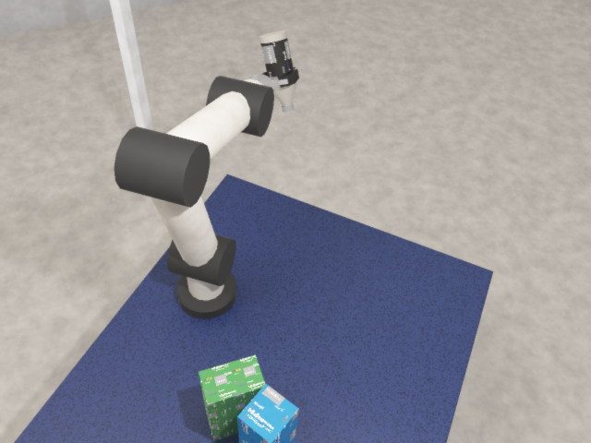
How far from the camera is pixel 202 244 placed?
3.341 ft

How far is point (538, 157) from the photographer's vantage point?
8.265ft

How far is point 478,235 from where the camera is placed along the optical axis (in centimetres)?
219.3

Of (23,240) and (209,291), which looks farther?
(23,240)

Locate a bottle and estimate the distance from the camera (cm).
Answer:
(279,64), 133.0 cm

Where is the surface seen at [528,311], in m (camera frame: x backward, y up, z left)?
(-1.971, -0.320, -0.827)

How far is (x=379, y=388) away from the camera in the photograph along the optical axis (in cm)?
111.8

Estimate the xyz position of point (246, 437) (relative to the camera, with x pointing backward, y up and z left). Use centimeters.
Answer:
(-91.0, -35.5, 8.1)

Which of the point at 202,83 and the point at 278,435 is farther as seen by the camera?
the point at 202,83

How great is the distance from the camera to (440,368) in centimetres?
115.2

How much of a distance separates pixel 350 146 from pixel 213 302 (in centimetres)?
147.6

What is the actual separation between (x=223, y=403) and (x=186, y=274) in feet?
0.95

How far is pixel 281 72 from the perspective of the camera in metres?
1.34

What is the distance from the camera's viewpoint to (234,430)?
1.03m

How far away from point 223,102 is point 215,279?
34.1 cm

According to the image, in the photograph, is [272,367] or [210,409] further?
[272,367]

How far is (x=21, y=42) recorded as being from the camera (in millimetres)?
2930

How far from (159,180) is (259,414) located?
1.297 feet
